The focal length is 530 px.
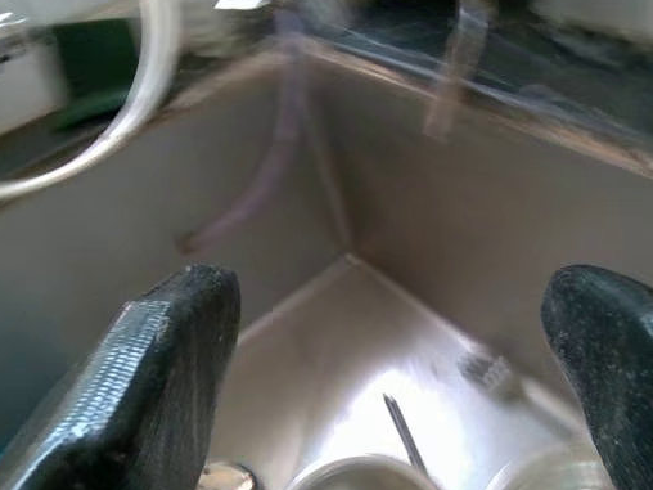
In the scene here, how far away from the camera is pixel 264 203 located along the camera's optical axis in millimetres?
439

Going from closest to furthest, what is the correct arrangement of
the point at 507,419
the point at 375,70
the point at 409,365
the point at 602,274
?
the point at 602,274, the point at 375,70, the point at 507,419, the point at 409,365

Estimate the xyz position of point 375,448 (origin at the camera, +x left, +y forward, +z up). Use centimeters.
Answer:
(-3.7, 38.4, -15.3)

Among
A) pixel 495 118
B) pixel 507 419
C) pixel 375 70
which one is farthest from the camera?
pixel 507 419

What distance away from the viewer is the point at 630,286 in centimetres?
7.7

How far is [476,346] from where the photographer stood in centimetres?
41.3

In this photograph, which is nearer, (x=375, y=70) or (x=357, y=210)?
(x=375, y=70)

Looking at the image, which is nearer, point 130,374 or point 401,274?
point 130,374

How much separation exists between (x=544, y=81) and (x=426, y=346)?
0.822ft

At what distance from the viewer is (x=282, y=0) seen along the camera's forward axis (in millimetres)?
231

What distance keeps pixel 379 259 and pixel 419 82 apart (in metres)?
0.213

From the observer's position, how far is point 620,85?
233 mm

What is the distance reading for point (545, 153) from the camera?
0.791 feet

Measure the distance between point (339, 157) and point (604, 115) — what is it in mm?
228

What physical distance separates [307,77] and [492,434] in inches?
11.66

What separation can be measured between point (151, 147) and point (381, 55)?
17.0 centimetres

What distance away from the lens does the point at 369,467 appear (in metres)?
0.339

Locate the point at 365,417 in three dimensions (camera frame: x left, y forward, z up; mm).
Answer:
(-31, 405, -137)

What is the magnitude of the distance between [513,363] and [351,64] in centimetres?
24.9

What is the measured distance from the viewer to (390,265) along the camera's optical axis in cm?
46.2

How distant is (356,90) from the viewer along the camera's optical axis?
0.341m

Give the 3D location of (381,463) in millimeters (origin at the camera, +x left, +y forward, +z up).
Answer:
(-36, 337, -145)

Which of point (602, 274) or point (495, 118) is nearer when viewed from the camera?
point (602, 274)
